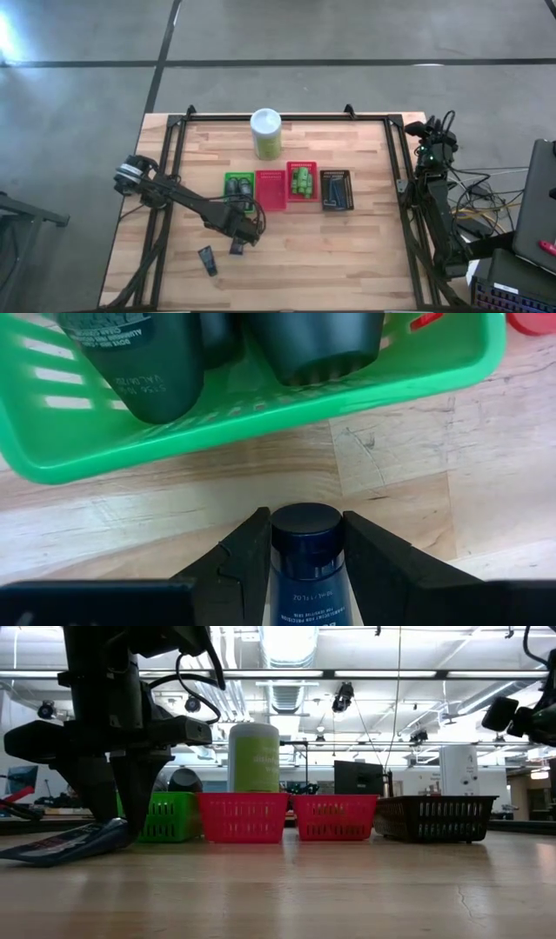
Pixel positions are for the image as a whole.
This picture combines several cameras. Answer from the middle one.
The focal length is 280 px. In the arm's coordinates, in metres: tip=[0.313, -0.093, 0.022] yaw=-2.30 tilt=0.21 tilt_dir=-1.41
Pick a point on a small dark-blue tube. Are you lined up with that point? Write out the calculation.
Small dark-blue tube: at (304, 591)
Where the gripper would land: (306, 521)
Offset right in the image: about -0.003 m
Offset up in the image: about -0.023 m
Image right, in the arm's axes = (cos(yaw), sin(yaw)) = (cos(-2.30), sin(-2.30)) = (-0.666, -0.746)
Image up, in the arm's axes = (-sin(yaw), cos(yaw)) = (0.746, -0.666)
Move = offset right * image right + offset up * image up = -0.003 * (-0.666, -0.746) + (-0.023) * (0.746, -0.666) = (-0.015, 0.018) m
New position = tip + move = (0.313, -0.093) + (-0.015, 0.018) = (0.298, -0.075) m
Length of the move = sqrt((-0.015)^2 + 0.018^2) = 0.023 m
Lined up (within 0.02 m)? 0.023 >= 0.02, so no
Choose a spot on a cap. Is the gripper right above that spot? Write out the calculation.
Cap: at (286, 566)
Where the gripper would land: (306, 521)
Offset right in the image: about -0.009 m
Offset up in the image: about -0.015 m
Image right, in the arm's axes = (cos(yaw), sin(yaw)) = (cos(-2.30), sin(-2.30)) = (-0.666, -0.746)
Image up, in the arm's axes = (-sin(yaw), cos(yaw)) = (0.746, -0.666)
Move = offset right * image right + offset up * image up = -0.009 * (-0.666, -0.746) + (-0.015) * (0.746, -0.666) = (-0.005, 0.017) m
New position = tip + move = (0.313, -0.093) + (-0.005, 0.017) = (0.308, -0.076) m
Length of the move = sqrt((-0.005)^2 + 0.017^2) = 0.018 m
Lined up (within 0.02 m)? 0.018 < 0.02, so yes
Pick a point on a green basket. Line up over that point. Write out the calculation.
Green basket: at (218, 436)
Where the gripper would land: (306, 521)
Offset right in the image: about -0.029 m
Offset up in the image: about 0.036 m
Image right, in the arm's axes = (cos(yaw), sin(yaw)) = (cos(-2.30), sin(-2.30)) = (-0.666, -0.746)
Image up, in the arm's axes = (-sin(yaw), cos(yaw)) = (0.746, -0.666)
Move = offset right * image right + offset up * image up = -0.029 * (-0.666, -0.746) + 0.036 * (0.746, -0.666) = (0.046, -0.002) m
New position = tip + move = (0.313, -0.093) + (0.046, -0.002) = (0.359, -0.095) m
Length of the move = sqrt(0.046^2 + (-0.002)^2) = 0.046 m
Lined up before the move (within 0.02 m)? 0.046 >= 0.02, so no
